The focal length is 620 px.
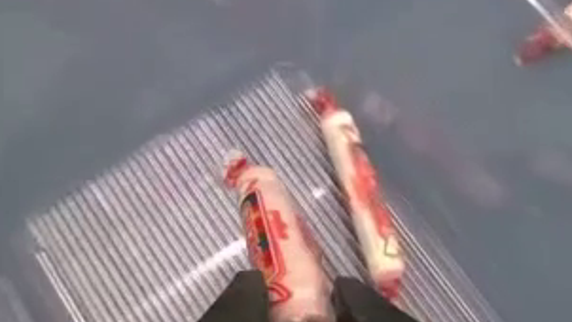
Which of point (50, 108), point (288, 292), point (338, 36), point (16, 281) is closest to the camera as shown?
point (288, 292)

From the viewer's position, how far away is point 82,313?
0.20m

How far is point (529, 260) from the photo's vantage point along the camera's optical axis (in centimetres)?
22.8

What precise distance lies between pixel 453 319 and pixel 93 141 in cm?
14.6

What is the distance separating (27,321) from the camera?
0.20m

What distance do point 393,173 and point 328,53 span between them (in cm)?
5.6

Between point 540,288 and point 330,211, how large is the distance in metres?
0.08

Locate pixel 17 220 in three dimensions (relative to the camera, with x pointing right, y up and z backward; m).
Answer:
(-0.096, -0.021, -0.215)

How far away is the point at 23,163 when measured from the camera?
0.22 meters

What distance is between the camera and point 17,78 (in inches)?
9.27

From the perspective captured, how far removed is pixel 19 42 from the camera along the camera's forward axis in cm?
24.1

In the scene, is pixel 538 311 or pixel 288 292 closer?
pixel 288 292

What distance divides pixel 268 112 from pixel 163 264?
0.07m

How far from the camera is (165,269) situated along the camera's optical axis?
0.699 feet

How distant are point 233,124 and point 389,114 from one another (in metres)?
0.06

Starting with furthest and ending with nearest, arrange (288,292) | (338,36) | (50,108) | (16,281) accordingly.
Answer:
(338,36), (50,108), (16,281), (288,292)

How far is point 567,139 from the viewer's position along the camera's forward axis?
24.9 cm

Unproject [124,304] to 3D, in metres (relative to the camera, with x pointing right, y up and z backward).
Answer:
(-0.056, -0.049, -0.207)

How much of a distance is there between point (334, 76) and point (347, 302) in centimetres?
16.6

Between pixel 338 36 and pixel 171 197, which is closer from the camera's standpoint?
pixel 171 197

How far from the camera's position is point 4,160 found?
0.731ft

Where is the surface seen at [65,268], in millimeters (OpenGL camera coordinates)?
(-77, -37, -210)

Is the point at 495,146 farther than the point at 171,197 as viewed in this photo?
Yes
